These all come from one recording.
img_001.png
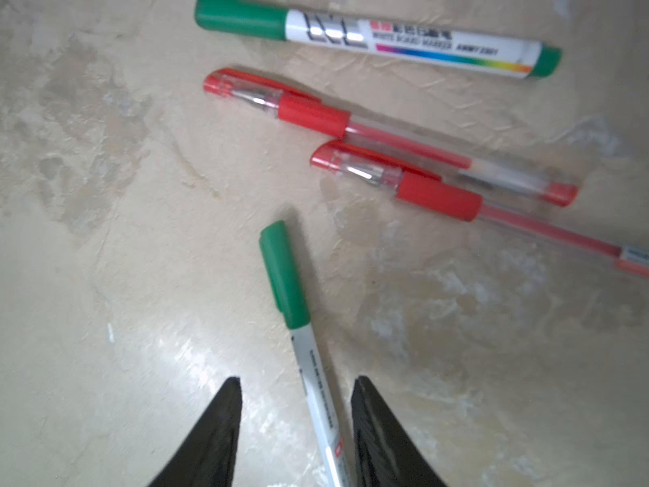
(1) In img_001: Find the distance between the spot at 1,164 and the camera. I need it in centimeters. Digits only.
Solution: 13.6
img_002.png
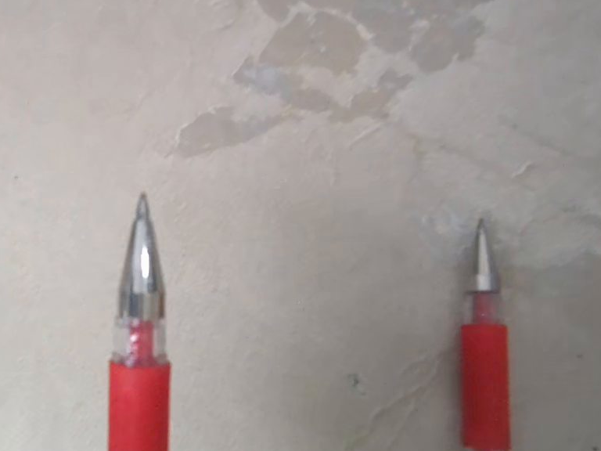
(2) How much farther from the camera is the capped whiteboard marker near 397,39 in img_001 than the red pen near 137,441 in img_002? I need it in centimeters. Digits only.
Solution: 2.9
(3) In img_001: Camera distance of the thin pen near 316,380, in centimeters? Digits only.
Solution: 11.7
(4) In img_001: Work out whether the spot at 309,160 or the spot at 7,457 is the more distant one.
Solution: spot at 7,457
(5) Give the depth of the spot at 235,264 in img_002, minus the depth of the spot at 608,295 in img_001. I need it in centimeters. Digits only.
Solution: 5.2
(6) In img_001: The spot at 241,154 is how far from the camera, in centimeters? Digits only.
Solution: 12.3
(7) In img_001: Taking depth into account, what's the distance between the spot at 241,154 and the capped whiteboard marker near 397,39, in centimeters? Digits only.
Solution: 7.6
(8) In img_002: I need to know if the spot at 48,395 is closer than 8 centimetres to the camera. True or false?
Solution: False.
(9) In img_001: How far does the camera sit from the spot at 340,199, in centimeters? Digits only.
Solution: 12.1
